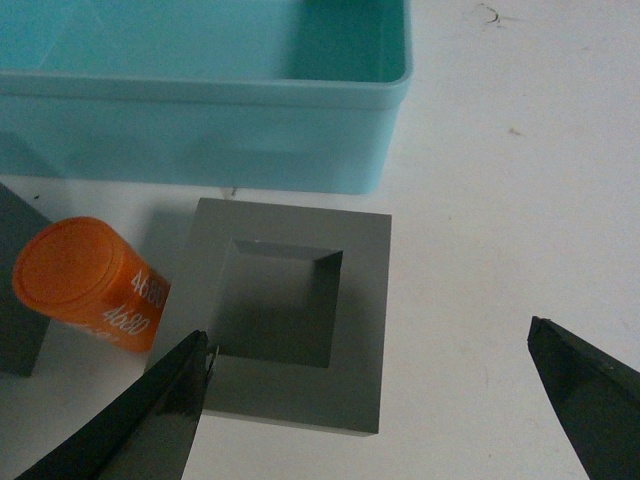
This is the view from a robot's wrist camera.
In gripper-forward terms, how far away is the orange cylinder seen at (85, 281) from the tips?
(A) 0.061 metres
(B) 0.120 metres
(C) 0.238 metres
(A)
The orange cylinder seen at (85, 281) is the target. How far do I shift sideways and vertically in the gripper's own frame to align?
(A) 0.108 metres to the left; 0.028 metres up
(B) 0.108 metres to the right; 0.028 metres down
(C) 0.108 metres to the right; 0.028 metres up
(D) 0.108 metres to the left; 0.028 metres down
(D)
